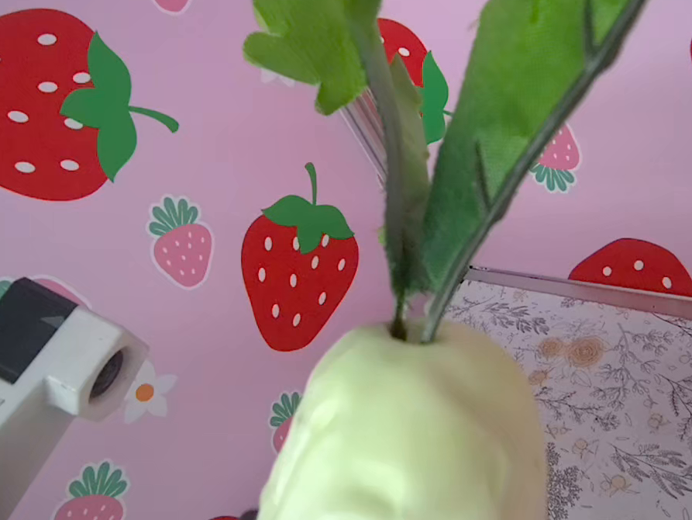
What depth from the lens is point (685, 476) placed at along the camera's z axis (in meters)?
0.399

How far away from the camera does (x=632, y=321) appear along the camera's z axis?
531mm

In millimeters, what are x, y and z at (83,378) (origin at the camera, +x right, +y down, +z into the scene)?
(-88, 37, 188)

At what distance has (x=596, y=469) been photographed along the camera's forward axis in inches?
17.57

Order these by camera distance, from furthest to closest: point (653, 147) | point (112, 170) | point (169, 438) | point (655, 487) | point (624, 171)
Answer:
point (169, 438)
point (112, 170)
point (624, 171)
point (653, 147)
point (655, 487)

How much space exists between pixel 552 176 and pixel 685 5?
223 millimetres

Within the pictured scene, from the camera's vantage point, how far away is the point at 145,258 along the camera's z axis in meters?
0.593

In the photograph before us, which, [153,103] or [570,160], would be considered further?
[153,103]

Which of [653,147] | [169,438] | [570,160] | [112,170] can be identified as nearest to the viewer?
[653,147]

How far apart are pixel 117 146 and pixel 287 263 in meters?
0.231

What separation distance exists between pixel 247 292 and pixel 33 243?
224 mm

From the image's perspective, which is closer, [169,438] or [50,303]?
[50,303]

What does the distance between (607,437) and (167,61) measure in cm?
57.3

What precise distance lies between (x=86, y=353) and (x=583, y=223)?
0.531 metres

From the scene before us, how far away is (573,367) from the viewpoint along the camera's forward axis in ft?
1.764

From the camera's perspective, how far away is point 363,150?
725mm

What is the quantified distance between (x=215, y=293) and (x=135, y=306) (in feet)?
0.284

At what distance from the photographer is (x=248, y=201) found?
0.647 m

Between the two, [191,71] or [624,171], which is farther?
[191,71]

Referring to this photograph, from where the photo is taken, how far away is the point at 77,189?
1.814 feet

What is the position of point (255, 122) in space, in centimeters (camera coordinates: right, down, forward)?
(-10.7, -15.8, 64.2)

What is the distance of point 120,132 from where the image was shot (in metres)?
0.567

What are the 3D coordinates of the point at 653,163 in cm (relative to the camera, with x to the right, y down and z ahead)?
(28.8, -8.4, 45.8)
